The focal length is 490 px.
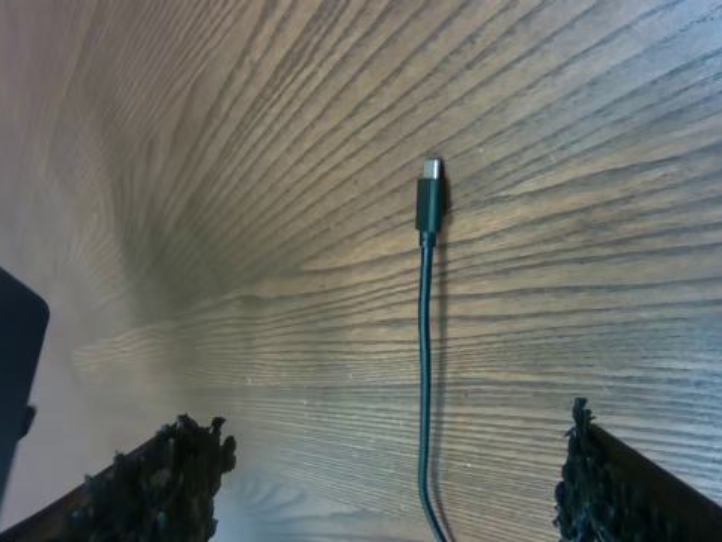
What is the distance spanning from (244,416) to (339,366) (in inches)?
6.44

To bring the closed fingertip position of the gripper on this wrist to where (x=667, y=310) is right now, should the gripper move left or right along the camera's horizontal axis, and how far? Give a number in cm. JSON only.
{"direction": "right", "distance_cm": 8.8}

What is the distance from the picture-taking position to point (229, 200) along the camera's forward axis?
306mm

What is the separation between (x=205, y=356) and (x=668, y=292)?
36.6 centimetres

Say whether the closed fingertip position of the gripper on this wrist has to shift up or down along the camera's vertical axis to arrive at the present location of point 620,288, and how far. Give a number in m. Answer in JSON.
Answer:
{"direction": "up", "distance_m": 0.029}

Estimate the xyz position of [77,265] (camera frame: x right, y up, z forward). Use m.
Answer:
(-0.345, 0.007, 0.618)

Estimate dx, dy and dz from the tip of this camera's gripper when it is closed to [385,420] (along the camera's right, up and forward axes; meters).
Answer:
(0.007, -0.048, 0.174)

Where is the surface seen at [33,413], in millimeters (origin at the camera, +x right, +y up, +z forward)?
(-151, -66, 236)

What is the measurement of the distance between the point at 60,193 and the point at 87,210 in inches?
3.05

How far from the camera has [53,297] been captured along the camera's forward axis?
0.787 metres

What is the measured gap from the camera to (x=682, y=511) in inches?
2.29

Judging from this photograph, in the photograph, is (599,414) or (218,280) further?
(218,280)

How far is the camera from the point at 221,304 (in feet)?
1.194

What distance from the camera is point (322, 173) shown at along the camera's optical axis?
235 mm

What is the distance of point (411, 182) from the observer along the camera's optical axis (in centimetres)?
19.8

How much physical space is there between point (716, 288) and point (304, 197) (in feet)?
0.596

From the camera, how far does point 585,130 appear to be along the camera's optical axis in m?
0.143

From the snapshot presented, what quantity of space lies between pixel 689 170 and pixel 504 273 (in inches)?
2.79

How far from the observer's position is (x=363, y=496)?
31.6 centimetres

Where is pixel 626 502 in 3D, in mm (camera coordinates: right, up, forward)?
(39, -34, 69)

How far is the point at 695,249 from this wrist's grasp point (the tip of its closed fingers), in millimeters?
105

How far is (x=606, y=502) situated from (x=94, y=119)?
1.509 feet

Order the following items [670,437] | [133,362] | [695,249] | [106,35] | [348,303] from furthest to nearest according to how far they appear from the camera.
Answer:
[133,362] → [106,35] → [348,303] → [670,437] → [695,249]

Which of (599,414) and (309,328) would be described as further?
(309,328)

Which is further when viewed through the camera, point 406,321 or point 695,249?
point 406,321

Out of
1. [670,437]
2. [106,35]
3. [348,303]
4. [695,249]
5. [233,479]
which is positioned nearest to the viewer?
[695,249]

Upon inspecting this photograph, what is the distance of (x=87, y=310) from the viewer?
2.175 ft
